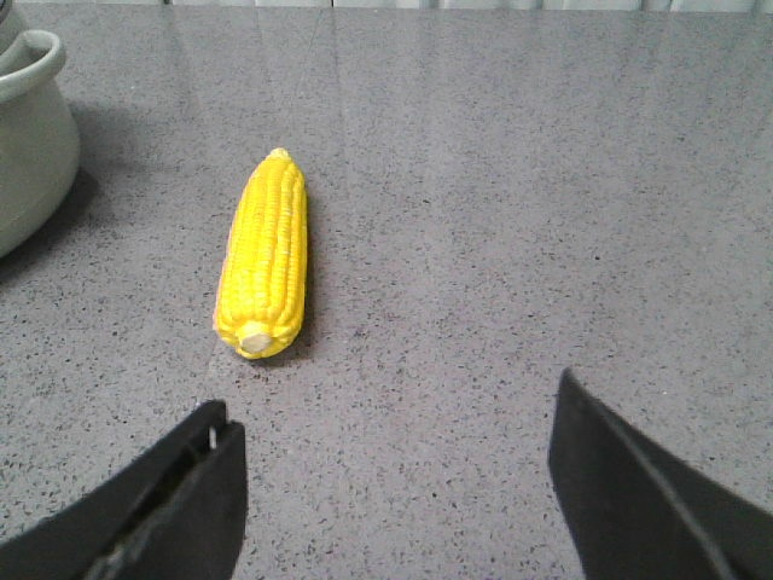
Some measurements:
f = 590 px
[request] width of the corn? Report lengths in meters.
[reply] 0.046 m.
[request] Estimate the camera's range to the corn. Report lengths in meters.
[reply] 0.310 m.
